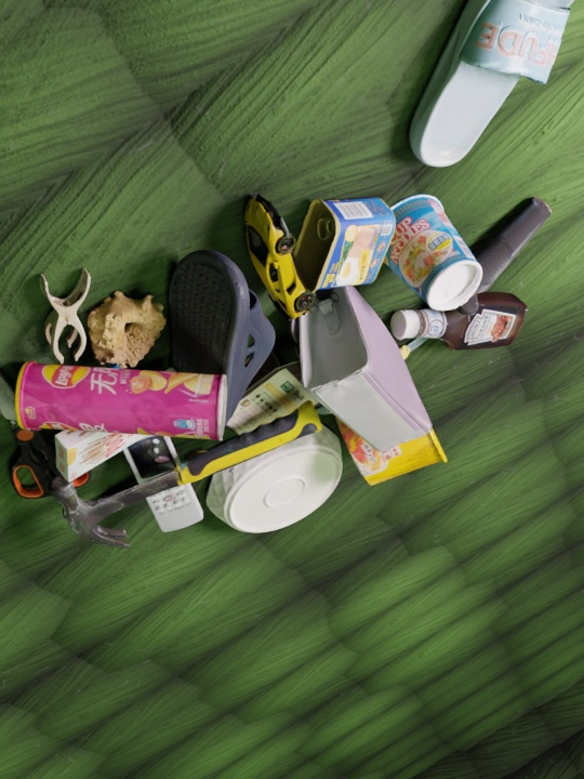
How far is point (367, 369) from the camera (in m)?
1.306
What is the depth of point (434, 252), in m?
1.071
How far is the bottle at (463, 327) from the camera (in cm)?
129.2
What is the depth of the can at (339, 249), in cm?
108.5
